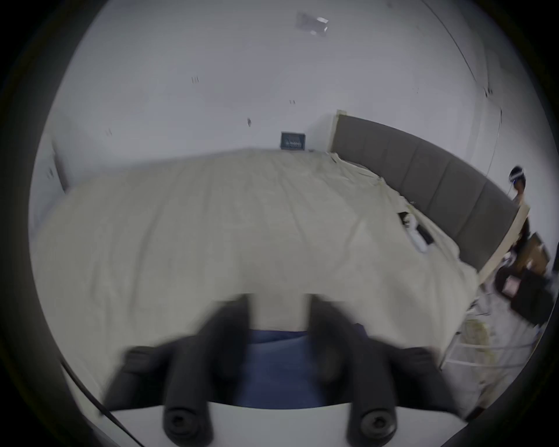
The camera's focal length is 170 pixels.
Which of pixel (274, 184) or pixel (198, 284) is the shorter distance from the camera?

That would be pixel (198, 284).

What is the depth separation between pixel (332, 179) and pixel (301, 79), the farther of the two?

It's 118 mm farther away.

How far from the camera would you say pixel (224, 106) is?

Close to 789 mm.

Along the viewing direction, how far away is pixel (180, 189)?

About 507 mm.

